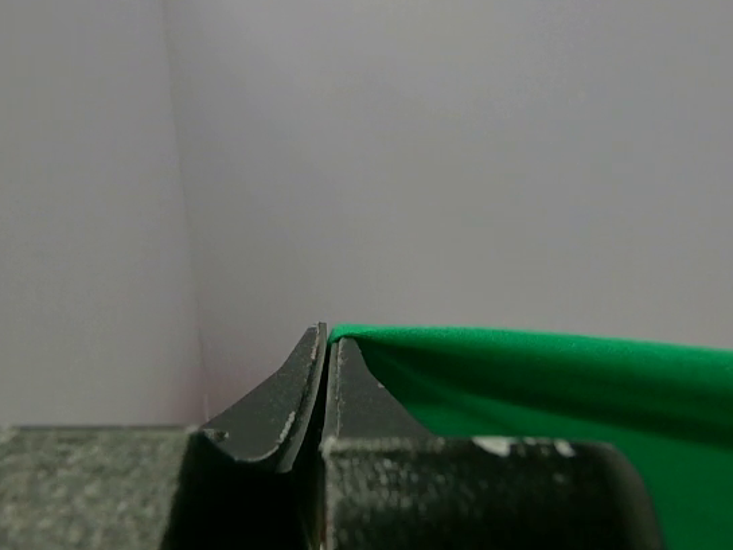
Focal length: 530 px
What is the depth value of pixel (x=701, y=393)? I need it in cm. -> 14.2
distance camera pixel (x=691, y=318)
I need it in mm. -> 777
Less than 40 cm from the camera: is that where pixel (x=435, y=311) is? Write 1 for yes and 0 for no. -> 0
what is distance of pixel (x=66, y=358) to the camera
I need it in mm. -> 482
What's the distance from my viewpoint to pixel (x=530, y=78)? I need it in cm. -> 65.4
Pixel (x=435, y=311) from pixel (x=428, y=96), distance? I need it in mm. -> 311
